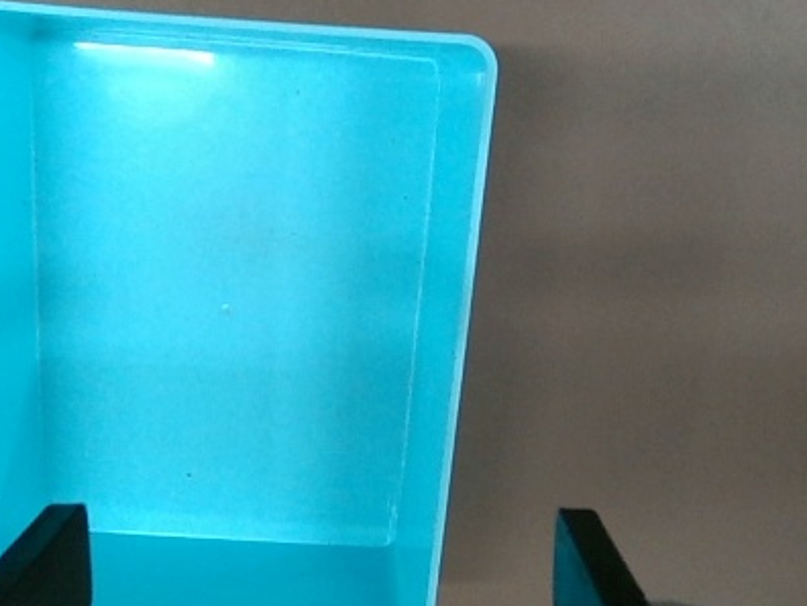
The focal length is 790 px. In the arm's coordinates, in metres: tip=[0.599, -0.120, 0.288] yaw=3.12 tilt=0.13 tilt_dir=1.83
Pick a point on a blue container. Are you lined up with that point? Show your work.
Blue container: at (198, 229)
Going straight down, the gripper lands at: (333, 253)
Offset right in the image ≈ -0.074 m
Offset up in the image ≈ 0.016 m
Image right, in the arm's axes = (cos(yaw), sin(yaw)) = (cos(3.12), sin(3.12)) = (-1.000, 0.022)
Image up, in the arm's axes = (-sin(yaw), cos(yaw)) = (-0.022, -1.000)
Move = offset right × image right + offset up × image up = -0.074 × (-1.000, 0.022) + 0.016 × (-0.022, -1.000) = (0.074, -0.018) m
Target = tip + move = (0.599, -0.120) + (0.074, -0.018) = (0.673, -0.138) m
Distance to move = √(0.074² + (-0.018)²) = 0.076 m
Lined up (within 0.02 m)? 0.076 ≥ 0.02, so no
